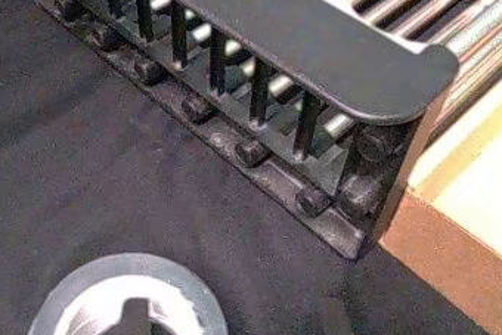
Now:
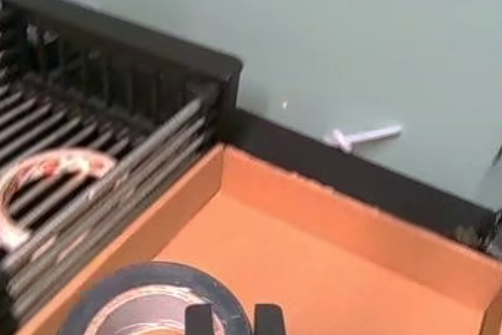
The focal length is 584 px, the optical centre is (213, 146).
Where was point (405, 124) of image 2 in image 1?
out of view
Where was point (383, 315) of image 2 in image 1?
out of view
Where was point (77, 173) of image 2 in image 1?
out of view
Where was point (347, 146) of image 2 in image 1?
out of view
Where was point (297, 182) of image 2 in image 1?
out of view
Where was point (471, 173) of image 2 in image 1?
out of view
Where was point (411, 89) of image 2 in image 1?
out of view
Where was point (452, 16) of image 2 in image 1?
out of view
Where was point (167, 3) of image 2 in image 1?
out of view
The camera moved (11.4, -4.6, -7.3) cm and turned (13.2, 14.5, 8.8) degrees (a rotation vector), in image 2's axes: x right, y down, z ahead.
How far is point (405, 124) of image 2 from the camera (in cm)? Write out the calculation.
Same point in image 1: out of view, so can't triangulate
Depth by eye ≈ 44.9 cm
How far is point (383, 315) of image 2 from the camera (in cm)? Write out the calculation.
Same point in image 1: out of view, so can't triangulate
Depth by eye ≈ 34.4 cm
